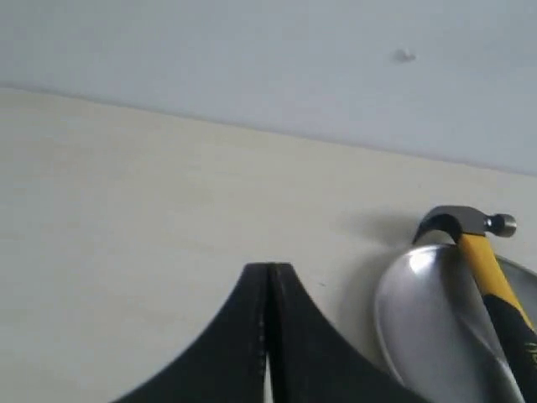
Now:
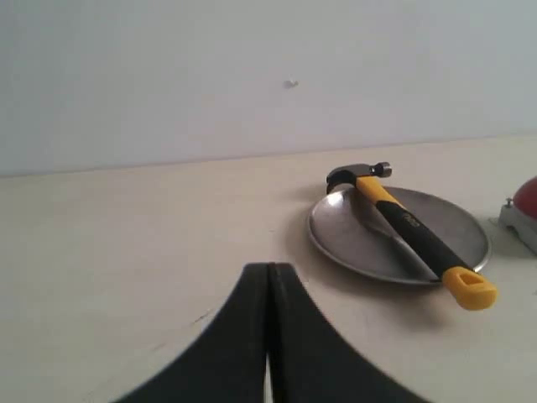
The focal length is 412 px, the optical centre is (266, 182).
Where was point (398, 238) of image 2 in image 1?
[503, 364]
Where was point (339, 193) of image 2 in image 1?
[431, 249]
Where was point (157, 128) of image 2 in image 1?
[215, 81]
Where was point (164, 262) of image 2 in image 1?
[170, 297]
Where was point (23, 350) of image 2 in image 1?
out of view
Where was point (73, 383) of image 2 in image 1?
out of view
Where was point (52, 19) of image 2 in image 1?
out of view
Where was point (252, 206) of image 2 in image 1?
[305, 231]
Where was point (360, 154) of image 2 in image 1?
[468, 178]
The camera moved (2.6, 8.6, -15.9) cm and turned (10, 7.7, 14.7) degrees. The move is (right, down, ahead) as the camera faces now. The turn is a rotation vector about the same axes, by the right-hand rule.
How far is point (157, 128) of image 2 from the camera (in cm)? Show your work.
Same point in image 1: (215, 81)
Lens distortion: small
Corrected for the turn = (215, 81) rotated by (-10, -7.7, -14.7) degrees = (145, 176)
Shift in y = 176 - 128 = 48 px
Pixels from centre = 176 - 182 = -6 px
Depth = (focal length × move down - pixels from centre × move ahead) / shift = (412 × 8.6 - (-6) × (-15.9)) / 48 = (3543.2 - 95.4) / 48 = 3447.8 / 48 = 71.8 cm
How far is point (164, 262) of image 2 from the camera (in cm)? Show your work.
Same point in image 1: (170, 297)
Lens distortion: small
Corrected for the turn = (170, 297) rotated by (-10, -7.7, -14.7) degrees = (147, 416)
Shift in y = 416 - 262 = 154 px
Pixels from centre = 416 - 182 = 234 px
Depth = (focal length × move down - pixels from centre × move ahead) / shift = (412 × 8.6 - 234 × (-15.9)) / 154 = (3543.2 - (-3720.6)) / 154 = 7263.8 / 154 = 47.2 cm
